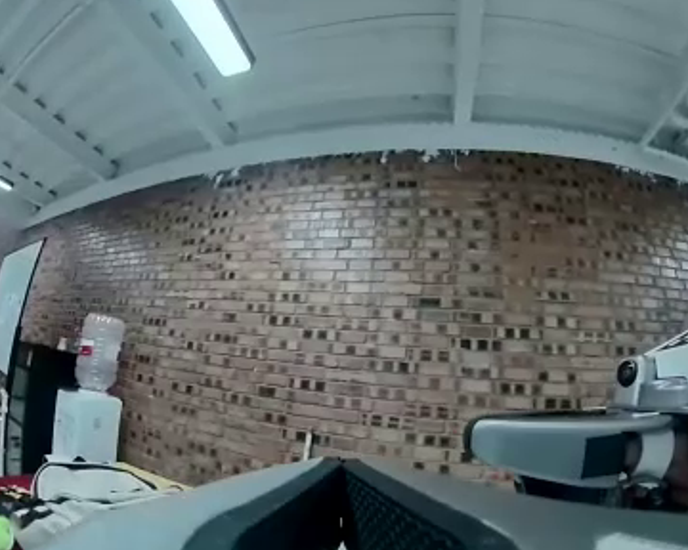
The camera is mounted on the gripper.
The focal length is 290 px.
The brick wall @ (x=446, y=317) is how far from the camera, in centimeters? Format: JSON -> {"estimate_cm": 124.3}
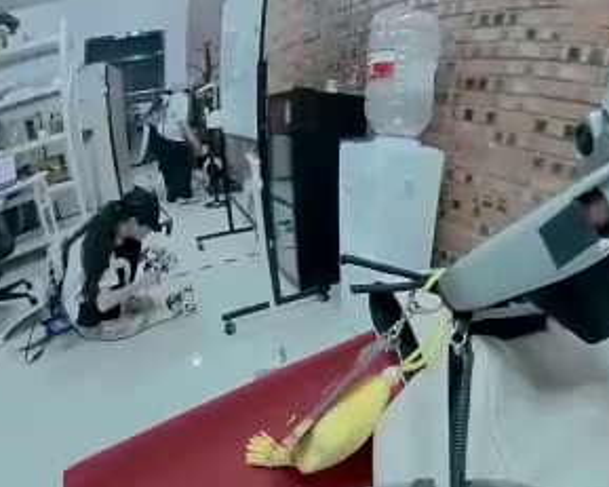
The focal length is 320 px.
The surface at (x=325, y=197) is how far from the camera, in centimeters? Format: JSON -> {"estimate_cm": 167.6}
